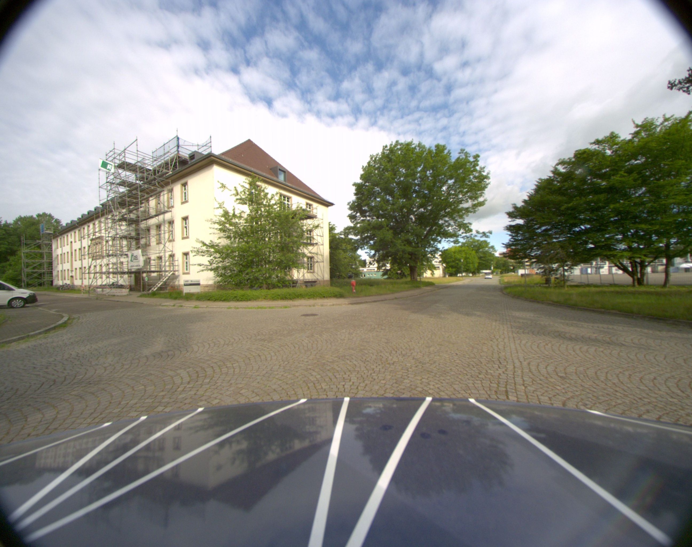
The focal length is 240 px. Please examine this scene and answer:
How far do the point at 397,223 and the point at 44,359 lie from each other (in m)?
31.8

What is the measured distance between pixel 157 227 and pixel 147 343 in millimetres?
27314

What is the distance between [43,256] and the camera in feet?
199

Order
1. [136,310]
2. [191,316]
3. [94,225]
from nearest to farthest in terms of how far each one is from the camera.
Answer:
[191,316], [136,310], [94,225]

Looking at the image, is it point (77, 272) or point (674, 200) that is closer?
point (674, 200)

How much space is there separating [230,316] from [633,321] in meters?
15.6

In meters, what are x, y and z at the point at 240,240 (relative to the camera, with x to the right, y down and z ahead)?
(-8.31, -2.76, 18.81)

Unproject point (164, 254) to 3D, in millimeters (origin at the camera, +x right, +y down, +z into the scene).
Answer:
(-19637, -2311, 26120)

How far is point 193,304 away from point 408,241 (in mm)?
21338

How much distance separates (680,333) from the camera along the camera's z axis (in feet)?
23.6

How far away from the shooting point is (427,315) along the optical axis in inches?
403

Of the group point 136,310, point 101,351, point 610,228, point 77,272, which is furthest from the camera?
point 77,272

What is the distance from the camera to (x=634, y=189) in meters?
17.4

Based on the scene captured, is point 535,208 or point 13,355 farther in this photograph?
point 535,208

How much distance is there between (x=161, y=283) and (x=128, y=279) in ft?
49.5

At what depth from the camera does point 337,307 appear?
14.6 metres

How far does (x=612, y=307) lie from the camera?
10397 mm

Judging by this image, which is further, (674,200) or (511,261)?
(511,261)

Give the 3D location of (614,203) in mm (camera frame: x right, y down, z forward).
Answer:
(17994, -4907, 16344)

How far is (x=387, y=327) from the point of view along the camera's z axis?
798 cm

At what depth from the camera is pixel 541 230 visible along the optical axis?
73.4 ft

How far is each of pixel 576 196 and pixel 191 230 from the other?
33.2 metres

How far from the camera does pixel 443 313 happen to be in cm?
1059
